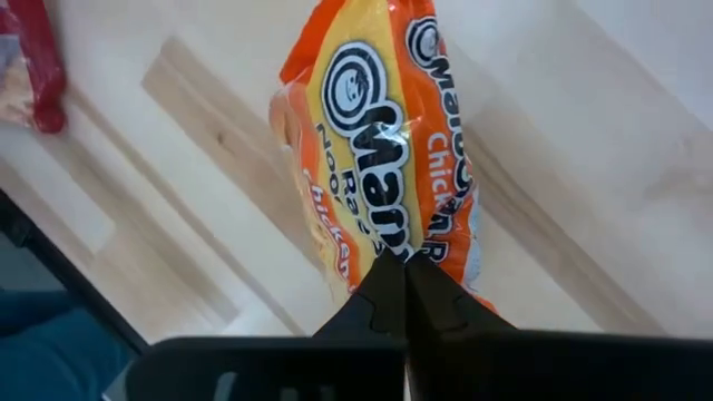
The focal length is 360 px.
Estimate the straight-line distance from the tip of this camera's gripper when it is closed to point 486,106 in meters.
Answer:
0.097

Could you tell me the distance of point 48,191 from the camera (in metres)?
0.252

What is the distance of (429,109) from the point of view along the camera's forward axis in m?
0.093

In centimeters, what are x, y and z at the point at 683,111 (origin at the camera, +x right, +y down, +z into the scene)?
(13.3, -3.7, 14.6)

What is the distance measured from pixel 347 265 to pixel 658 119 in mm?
144

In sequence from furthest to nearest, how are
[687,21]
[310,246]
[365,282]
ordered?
[310,246] > [687,21] > [365,282]

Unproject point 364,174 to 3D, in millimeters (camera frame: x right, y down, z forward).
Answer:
(1, -8, 97)

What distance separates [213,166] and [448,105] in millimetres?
160

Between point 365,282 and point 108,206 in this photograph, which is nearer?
point 365,282

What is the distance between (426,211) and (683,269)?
0.460 ft

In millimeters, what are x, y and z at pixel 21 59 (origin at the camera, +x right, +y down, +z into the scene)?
(-197, -83, 206)

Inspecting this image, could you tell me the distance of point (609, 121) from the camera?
0.503 feet

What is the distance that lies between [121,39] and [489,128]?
8.55 inches

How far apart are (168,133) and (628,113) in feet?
0.786

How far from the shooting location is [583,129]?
0.156m

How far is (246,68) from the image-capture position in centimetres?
19.4

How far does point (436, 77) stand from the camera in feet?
0.305

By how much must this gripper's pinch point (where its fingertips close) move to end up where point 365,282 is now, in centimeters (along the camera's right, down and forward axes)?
(-0.9, -0.1, -2.9)

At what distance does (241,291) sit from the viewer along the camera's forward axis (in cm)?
22.4

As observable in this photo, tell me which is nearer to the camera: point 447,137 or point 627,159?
point 447,137

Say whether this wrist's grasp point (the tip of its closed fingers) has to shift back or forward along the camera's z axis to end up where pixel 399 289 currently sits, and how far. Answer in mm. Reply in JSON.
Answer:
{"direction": "back", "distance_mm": 33}

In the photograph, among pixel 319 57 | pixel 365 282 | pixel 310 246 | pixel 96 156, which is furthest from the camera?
pixel 96 156

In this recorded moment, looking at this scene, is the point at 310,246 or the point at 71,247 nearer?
the point at 310,246

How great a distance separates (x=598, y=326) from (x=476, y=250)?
10.5 centimetres

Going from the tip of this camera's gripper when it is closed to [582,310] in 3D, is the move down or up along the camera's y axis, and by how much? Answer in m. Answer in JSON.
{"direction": "down", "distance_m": 0.034}

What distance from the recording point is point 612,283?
0.165 metres

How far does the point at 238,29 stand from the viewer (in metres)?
0.191
